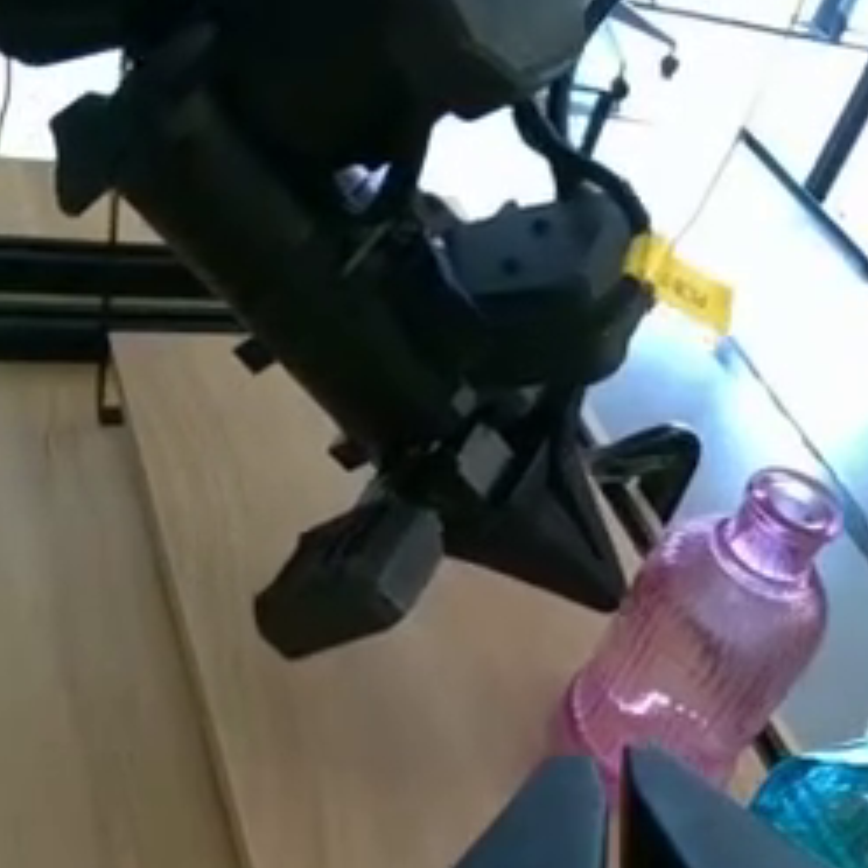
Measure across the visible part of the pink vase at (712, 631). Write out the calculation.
True span ≈ 5.7 cm
Endpoints: (636, 584), (794, 681)
Span in the image = √((794 − 636)² + (681 − 584)²) = 185 px
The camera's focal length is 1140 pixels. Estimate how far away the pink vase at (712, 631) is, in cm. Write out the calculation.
Distance from the camera = focal length × true span / span in the image = 1140 × 5.7 / 185 = 35.1 cm
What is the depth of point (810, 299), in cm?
288.2
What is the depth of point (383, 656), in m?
0.41
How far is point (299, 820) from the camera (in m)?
0.36
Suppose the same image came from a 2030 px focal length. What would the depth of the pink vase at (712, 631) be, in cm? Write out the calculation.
Distance from the camera = focal length × true span / span in the image = 2030 × 5.7 / 185 = 62.5 cm
